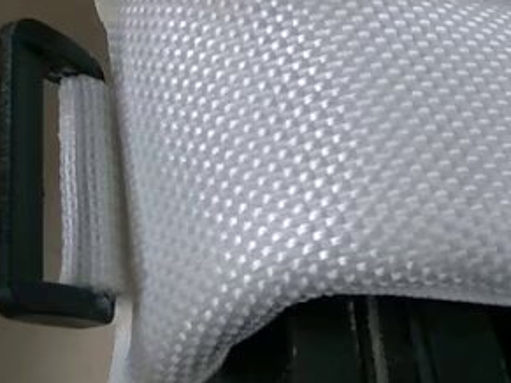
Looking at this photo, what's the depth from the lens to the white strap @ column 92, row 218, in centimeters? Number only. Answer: 7.6
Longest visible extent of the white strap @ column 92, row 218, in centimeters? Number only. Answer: 2.4
